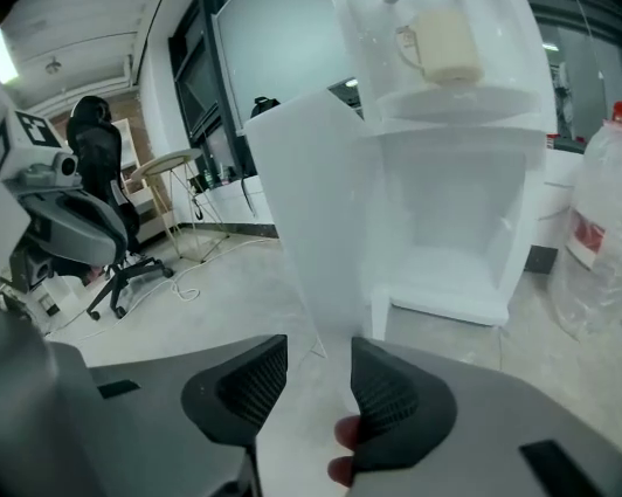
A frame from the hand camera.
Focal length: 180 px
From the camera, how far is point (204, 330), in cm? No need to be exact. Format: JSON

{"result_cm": 51}

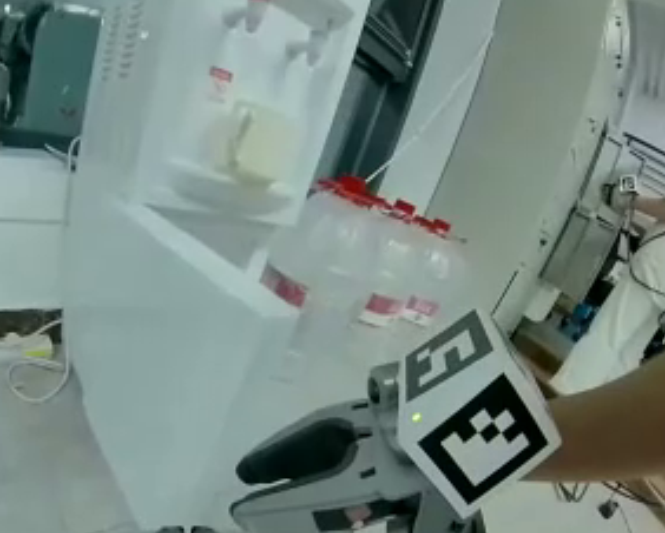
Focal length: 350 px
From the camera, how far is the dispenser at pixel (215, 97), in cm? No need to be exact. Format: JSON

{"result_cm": 44}

